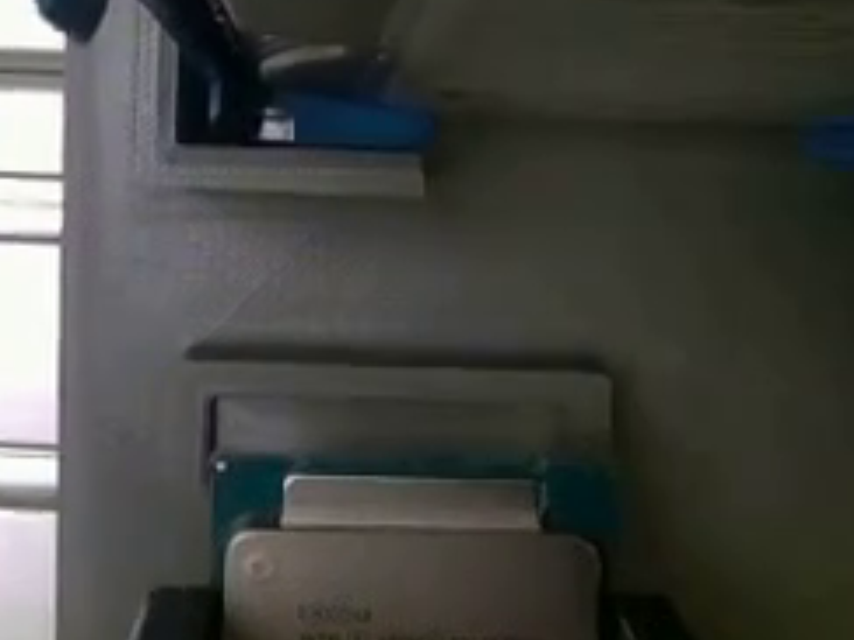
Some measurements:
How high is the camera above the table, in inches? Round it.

about 8 inches

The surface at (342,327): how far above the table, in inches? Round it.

about 0 inches

